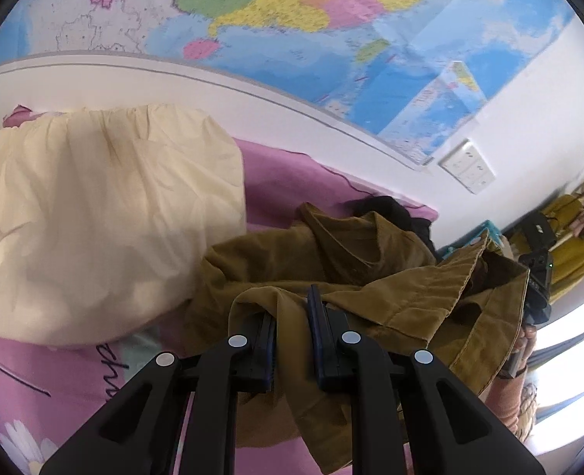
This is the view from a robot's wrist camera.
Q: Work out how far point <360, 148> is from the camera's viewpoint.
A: 33.8 cm.
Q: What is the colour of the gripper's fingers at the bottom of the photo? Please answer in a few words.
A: Black
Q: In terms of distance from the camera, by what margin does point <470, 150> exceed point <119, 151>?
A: 22.0 cm.
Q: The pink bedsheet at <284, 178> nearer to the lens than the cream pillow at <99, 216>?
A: Nope.
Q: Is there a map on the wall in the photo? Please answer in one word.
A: Yes
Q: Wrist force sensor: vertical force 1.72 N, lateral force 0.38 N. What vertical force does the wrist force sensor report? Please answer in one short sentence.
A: The wrist force sensor reports a vertical force of 1.72 N.
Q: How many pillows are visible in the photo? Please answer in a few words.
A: One pillow
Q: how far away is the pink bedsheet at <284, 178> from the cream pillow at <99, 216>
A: 24.6 cm.
